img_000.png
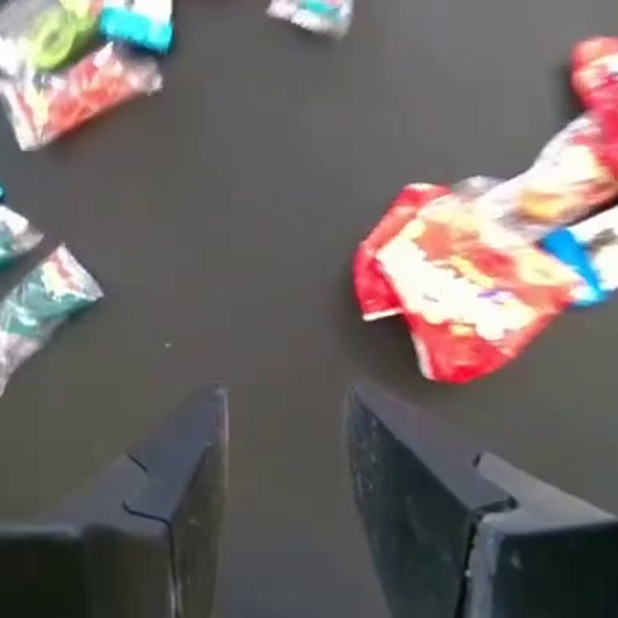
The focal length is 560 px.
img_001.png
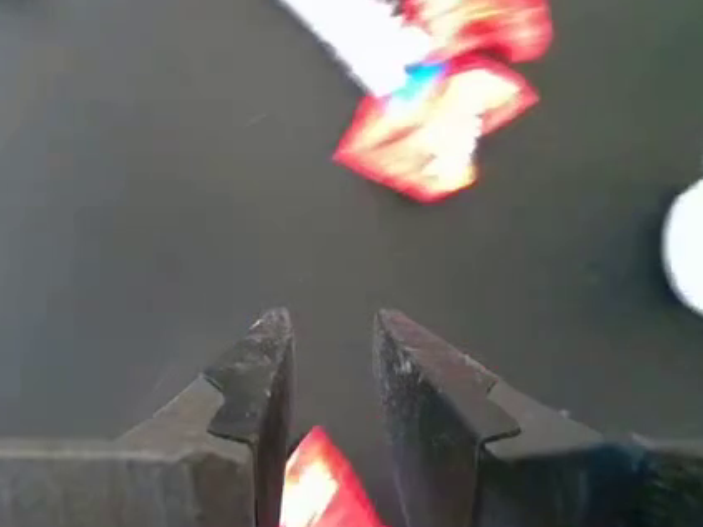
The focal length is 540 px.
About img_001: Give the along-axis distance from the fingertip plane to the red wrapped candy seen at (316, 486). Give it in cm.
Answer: 11.2
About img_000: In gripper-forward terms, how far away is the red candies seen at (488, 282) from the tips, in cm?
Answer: 11.8
